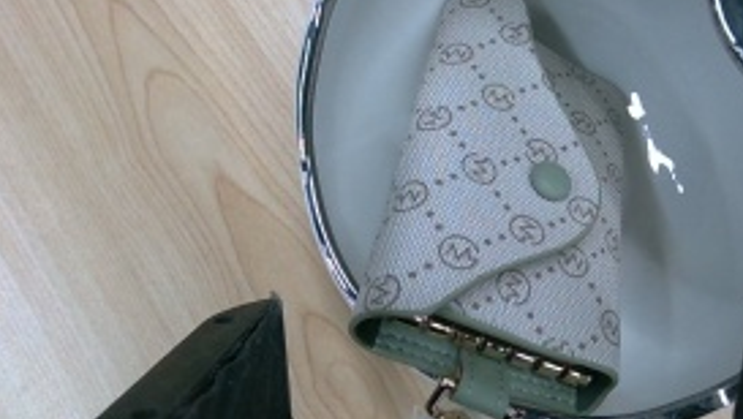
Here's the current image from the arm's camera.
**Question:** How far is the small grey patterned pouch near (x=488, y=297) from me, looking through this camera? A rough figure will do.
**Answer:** ~13 cm

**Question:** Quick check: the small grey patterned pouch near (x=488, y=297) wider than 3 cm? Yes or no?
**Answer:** yes

